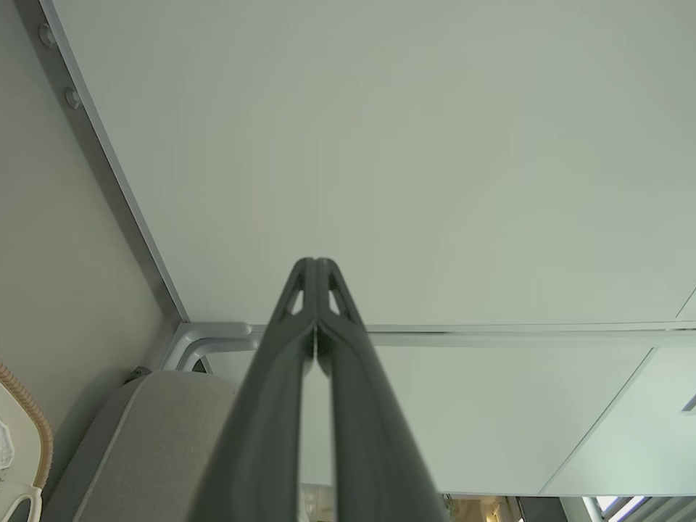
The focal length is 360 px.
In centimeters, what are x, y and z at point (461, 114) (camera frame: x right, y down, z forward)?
(17.1, -22.2, 54.6)

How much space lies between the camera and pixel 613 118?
551mm

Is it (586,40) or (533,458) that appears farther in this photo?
(533,458)

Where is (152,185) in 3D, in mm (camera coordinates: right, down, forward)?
(-363, -142, 615)

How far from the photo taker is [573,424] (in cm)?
109.6

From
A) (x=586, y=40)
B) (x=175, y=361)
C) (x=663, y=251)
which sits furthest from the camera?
(x=175, y=361)

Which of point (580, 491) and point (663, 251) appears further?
point (580, 491)

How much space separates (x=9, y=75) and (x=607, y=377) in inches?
54.44

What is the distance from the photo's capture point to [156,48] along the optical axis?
47.6cm

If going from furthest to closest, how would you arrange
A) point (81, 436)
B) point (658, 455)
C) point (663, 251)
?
point (658, 455), point (663, 251), point (81, 436)

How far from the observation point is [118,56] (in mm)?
480

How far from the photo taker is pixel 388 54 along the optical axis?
1.619 ft

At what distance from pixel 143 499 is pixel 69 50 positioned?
686mm

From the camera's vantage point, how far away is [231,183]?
2.020ft

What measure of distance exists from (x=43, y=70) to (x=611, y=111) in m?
0.893

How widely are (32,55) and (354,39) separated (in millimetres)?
512

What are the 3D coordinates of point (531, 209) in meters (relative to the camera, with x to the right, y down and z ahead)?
(0.319, -0.090, 0.650)

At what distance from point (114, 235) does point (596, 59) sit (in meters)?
0.871

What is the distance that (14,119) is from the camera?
451 millimetres

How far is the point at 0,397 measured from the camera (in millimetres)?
321

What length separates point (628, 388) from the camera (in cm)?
95.8

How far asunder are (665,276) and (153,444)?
3.271 feet

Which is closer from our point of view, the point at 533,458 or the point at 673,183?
the point at 673,183
